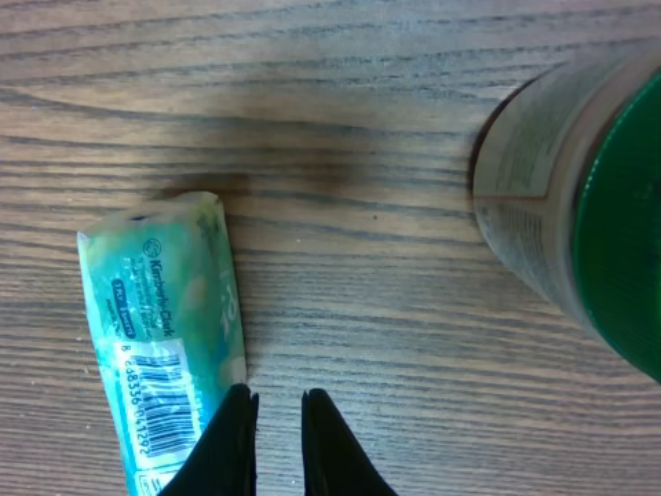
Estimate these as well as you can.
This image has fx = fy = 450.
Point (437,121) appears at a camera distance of 138 millimeters.
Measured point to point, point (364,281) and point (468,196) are 43 millimeters apart.
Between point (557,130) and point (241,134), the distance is 86 millimeters.
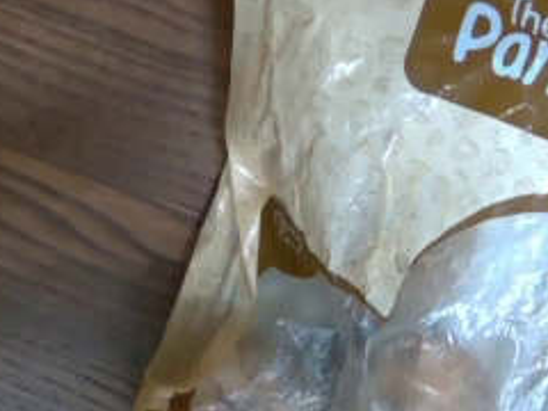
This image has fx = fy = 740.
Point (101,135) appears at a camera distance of 201 millimeters.
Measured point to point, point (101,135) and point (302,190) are 62 millimeters apart.
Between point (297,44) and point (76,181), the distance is 75 millimeters.
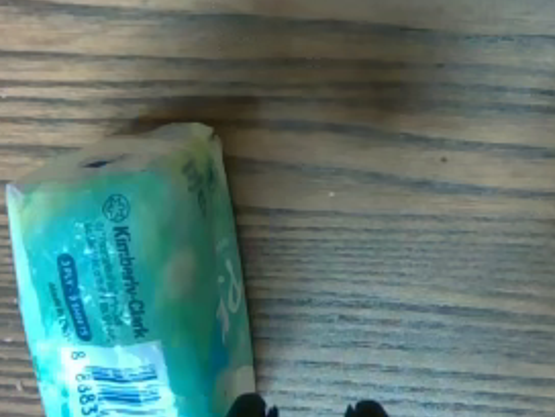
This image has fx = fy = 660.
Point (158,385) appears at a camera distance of 106 millimeters.
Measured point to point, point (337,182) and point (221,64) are 36 millimeters apart.
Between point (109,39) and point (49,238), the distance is 61 millimeters.
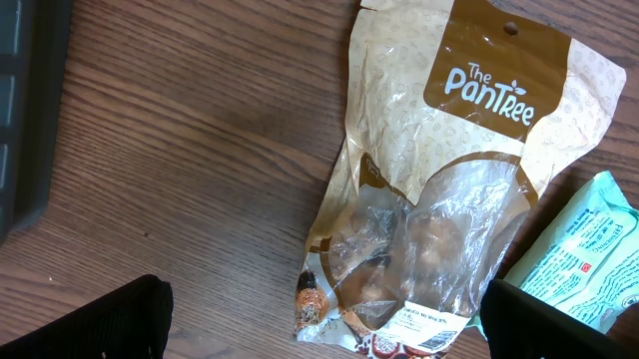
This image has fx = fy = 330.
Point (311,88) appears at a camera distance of 198 millimeters.
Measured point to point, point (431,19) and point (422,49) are 16 millimeters apart.
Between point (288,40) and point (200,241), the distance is 147 millimeters.
